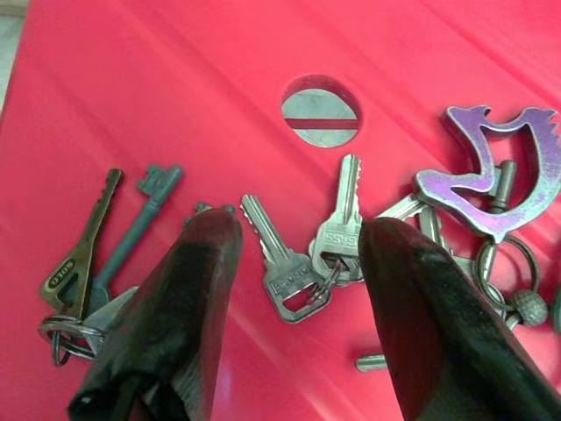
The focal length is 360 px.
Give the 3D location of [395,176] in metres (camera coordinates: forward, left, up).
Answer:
(0.133, -0.044, 0.013)

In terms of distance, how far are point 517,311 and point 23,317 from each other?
17.1 cm

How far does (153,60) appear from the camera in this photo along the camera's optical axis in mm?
145

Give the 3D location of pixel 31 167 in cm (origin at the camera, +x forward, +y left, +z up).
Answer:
(13.3, 9.6, 1.7)

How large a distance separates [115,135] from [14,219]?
48 millimetres

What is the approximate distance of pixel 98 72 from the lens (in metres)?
0.143

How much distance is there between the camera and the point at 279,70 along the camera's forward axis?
14.4 centimetres

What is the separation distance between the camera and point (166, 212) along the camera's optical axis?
0.430ft

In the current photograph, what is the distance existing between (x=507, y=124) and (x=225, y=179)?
4.34 inches

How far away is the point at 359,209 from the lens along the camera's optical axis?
0.429ft

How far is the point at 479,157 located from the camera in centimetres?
12.7

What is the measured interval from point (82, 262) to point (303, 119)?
98 mm

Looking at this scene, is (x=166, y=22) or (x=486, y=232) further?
(x=166, y=22)

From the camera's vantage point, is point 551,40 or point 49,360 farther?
point 551,40

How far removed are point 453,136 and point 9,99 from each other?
17.8 cm

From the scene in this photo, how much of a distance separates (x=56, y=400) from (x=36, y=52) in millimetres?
136

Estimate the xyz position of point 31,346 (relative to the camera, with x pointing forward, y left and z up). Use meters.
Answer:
(0.121, 0.086, -0.047)

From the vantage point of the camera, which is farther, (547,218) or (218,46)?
(218,46)

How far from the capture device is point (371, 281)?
96 mm

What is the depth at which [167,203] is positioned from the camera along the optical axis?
132 millimetres

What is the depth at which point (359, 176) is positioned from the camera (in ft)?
0.437
